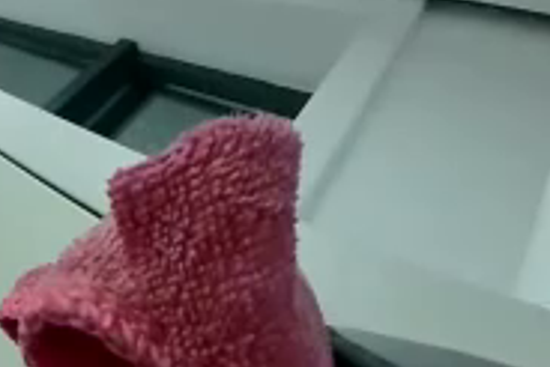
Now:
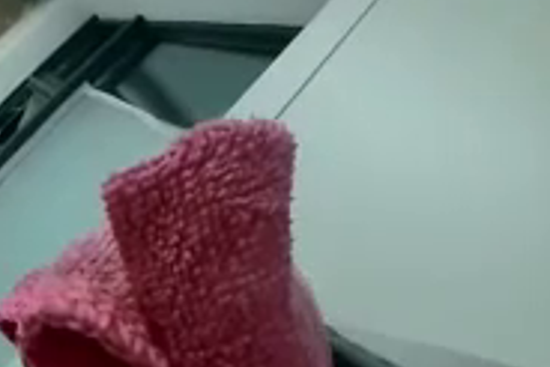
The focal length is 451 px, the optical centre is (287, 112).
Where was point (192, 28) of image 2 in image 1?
[5, 26]
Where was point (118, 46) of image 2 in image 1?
out of view
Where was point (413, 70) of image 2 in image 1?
out of view
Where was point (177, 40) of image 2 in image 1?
out of view
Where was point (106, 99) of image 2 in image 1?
out of view
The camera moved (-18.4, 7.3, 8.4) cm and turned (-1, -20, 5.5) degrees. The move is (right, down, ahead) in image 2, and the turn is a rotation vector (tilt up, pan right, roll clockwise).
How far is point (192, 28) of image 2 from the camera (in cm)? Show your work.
Same point in image 1: (5, 26)
Lens distortion: too large to triangulate
Estimated depth ≈ 246.0 cm
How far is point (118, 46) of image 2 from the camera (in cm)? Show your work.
Same point in image 1: out of view, so can't triangulate
Estimated depth ≈ 284.8 cm
